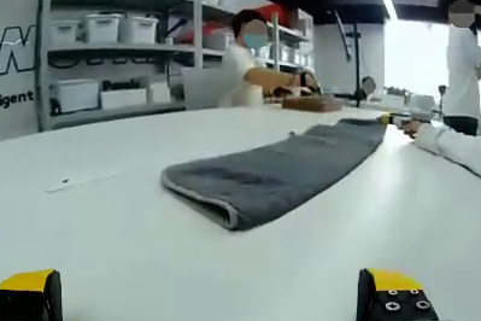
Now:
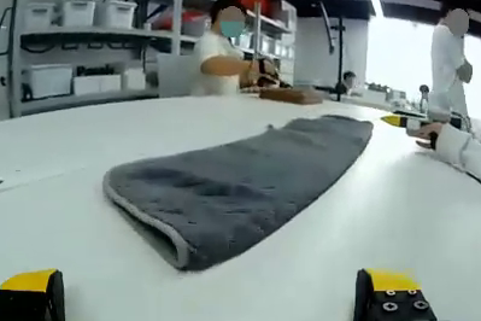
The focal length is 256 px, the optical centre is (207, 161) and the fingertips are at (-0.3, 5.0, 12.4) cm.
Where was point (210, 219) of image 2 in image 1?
[250, 197]
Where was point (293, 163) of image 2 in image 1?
[311, 161]
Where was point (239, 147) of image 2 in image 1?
[267, 151]
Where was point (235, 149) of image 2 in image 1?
[264, 152]
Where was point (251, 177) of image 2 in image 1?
[278, 172]
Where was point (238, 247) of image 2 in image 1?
[270, 215]
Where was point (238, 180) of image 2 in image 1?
[268, 173]
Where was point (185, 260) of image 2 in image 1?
[235, 222]
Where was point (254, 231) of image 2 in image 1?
[283, 205]
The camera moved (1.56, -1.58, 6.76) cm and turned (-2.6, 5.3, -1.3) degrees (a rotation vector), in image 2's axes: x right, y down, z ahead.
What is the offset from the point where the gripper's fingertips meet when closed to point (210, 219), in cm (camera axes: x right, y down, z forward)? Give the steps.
Match in image 1: (250, 197)
Lens distortion: small
With the camera's turn undone = (250, 197) rotated by (2.6, -5.3, 1.3) degrees = (225, 186)
Disparity in y = 186 - 219 = -33 px
Pixels from centre = 186 - 161 = 25 px
Depth = (focal length * move down - pixels from centre * move ahead) / disparity = (256 * (-1.58) - 25 * 6.76) / (-33) = (-404.48 - 169) / (-33) = -573.48 / (-33) = 17.4 cm
Right of the camera = (x - centre x) * depth / focal length = (210 - 207) * 17.4 / 256 = 0.2 cm
Down from the camera = (y - centre y) * depth / focal length = (219 - 161) * 17.4 / 256 = 3.9 cm
Offset = (right, down, depth) - fingertips = (0.2, 3.9, 17.4) - (-0.3, 5.0, 12.4) = (0.5, -1.1, 5.0) cm
Would closing now pinch that exact spot? no
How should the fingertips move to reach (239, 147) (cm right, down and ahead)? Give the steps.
Match in image 1: (267, 151)
Lens distortion: small
With the camera's turn undone = (267, 151) rotated by (2.6, -5.3, 1.3) degrees = (243, 141)
Disparity in y = 141 - 147 = -6 px, too small to triangulate
Depth by eye ≈ 35.1 cm
Right of the camera = (x - centre x) * depth / focal length = (239 - 207) * 35.1 / 256 = 4.4 cm
Down from the camera = (y - centre y) * depth / focal length = (147 - 161) * 35.1 / 256 = -1.9 cm
Offset = (right, down, depth) - fingertips = (4.4, -1.9, 35.1) - (-0.3, 5.0, 12.4) = (4.7, -6.9, 22.7) cm
Would closing now pinch that exact spot? no
